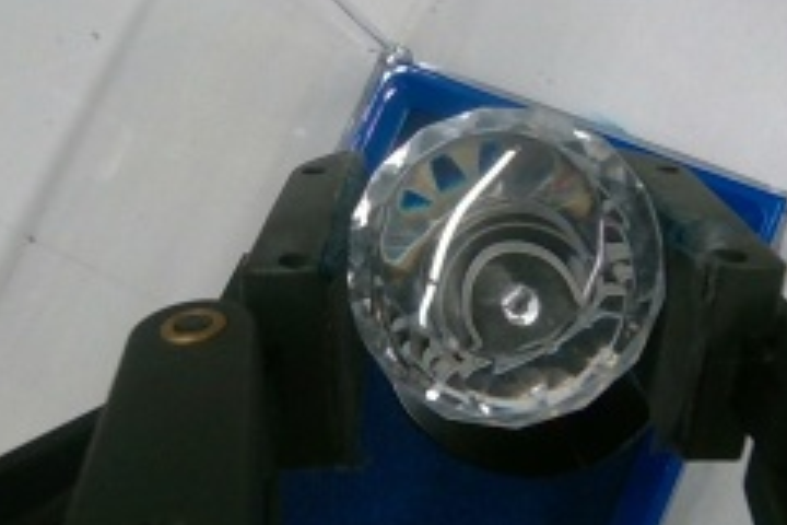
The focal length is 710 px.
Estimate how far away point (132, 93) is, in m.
0.175
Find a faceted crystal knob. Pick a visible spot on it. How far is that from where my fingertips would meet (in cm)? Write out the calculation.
Where the fingertips would meet: pixel (481, 229), depth ~ 10.8 cm
Faceted crystal knob: pixel (539, 251), depth ~ 9.6 cm
Ahead = object depth - fingertip depth = 9.6 - 10.8 = -1.2 cm
Right of the fingertips ~ 0.7 cm
Down from the fingertips ~ 0.3 cm
Total distance = sqrt(ahead**2 + right**2 + down**2) = sqrt((-1.2)**2 + 0.7**2 + 0.3**2) = 1.4 cm
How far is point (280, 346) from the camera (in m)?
0.082
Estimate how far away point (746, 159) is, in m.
0.148
